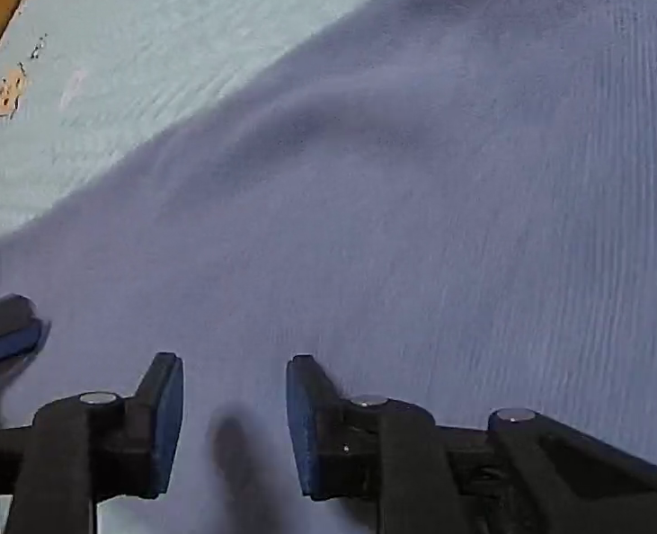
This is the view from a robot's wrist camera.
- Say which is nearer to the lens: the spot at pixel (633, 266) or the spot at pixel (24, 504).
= spot at pixel (24, 504)
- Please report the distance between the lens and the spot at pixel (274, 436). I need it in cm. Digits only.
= 16.4
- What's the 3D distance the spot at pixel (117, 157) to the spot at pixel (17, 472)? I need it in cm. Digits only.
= 30.1
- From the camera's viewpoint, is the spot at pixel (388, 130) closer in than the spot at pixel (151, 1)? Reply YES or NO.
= YES
